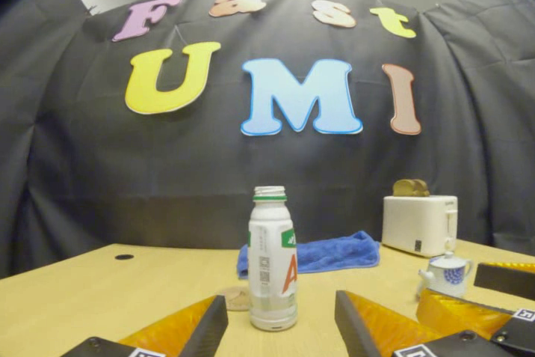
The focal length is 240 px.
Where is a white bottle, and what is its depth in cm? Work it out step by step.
Position in the image: (272, 244)
Endpoints: (248, 259), (296, 257)
Size in pixels = √((296 − 248)² + (259 − 257)²) = 48 px
True size ≈ 5.7 cm
Distance from the camera = focal length × true size ÷ size in pixels = 240 × 5.7 ÷ 48 = 28.5 cm
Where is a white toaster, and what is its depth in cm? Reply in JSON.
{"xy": [418, 233], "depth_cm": 56.5}
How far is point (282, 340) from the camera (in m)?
0.26
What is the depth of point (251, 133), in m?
0.70
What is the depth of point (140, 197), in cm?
67.4
